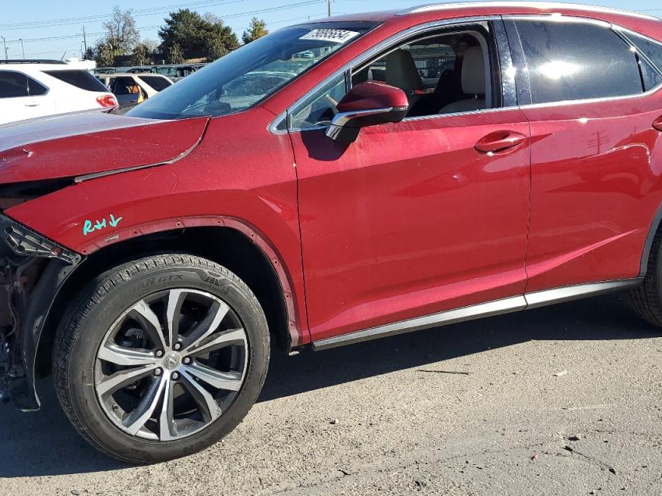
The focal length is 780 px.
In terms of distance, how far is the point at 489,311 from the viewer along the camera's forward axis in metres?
3.88

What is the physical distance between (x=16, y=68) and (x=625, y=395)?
34.8 ft

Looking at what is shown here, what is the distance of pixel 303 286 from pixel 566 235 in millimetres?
1477

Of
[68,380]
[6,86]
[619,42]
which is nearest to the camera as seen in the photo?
[68,380]

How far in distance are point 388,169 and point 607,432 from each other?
151 centimetres

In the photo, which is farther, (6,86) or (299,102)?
(6,86)

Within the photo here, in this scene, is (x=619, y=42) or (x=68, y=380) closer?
(x=68, y=380)

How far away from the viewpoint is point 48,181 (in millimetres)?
3044

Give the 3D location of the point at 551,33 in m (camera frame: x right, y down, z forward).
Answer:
(1.16, -1.13, 4.08)

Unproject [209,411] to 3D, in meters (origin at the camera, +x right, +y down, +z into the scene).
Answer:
(-0.51, 0.69, 3.33)

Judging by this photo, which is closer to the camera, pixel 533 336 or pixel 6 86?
pixel 533 336

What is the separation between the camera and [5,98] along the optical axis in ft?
38.4

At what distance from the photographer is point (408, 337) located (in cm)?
470

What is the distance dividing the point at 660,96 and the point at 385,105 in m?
1.85

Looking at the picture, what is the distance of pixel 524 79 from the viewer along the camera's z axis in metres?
3.94

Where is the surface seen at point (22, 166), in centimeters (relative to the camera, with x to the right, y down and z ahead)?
(-119, -32, 302)

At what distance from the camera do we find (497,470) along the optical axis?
3168 mm

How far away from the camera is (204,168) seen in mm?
3196

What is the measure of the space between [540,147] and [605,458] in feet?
4.89

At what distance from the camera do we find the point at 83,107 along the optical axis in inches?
475

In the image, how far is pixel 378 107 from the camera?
3306 mm

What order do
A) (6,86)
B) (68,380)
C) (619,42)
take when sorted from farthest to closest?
(6,86)
(619,42)
(68,380)

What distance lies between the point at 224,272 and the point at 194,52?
63.6m
